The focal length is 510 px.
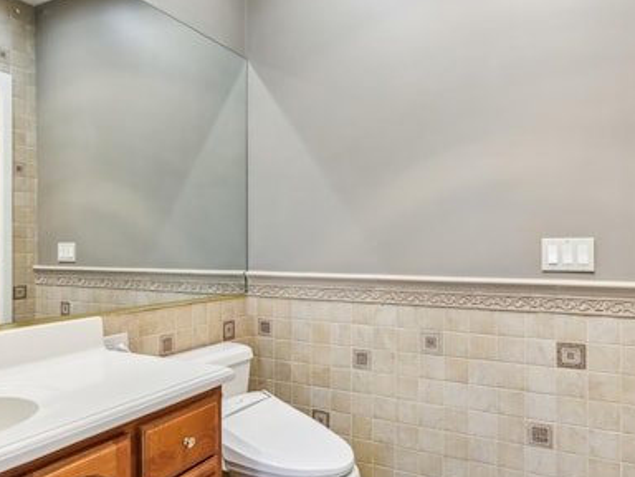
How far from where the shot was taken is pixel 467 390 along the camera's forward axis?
6.03 ft

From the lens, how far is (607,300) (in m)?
1.64

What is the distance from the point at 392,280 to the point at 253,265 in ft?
2.18

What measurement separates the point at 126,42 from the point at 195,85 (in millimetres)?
362

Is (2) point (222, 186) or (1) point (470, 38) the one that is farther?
(2) point (222, 186)

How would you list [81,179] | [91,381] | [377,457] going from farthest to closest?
[377,457], [81,179], [91,381]

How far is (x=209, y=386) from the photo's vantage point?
1.24 meters

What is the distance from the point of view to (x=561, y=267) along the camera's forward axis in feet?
5.58

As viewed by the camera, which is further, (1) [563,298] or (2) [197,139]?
(2) [197,139]

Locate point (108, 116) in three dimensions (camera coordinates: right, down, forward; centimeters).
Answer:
(-72, -42, 172)

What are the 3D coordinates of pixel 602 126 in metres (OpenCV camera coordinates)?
(0.90, -0.35, 1.65)

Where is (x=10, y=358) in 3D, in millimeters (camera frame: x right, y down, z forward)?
(-819, 320, 1315)

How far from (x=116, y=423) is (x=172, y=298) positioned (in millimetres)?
974

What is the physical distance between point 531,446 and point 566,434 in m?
0.12

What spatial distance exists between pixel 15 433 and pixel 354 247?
139 centimetres

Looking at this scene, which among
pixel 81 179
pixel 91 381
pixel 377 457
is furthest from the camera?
pixel 377 457

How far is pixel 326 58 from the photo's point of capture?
2.10 meters

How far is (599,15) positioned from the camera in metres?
1.66

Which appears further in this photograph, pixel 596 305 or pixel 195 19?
pixel 195 19

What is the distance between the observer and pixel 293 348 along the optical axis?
2.17m

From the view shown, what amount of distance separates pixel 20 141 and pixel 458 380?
5.38 ft

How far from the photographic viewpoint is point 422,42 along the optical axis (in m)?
1.92

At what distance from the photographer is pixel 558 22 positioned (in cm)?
171
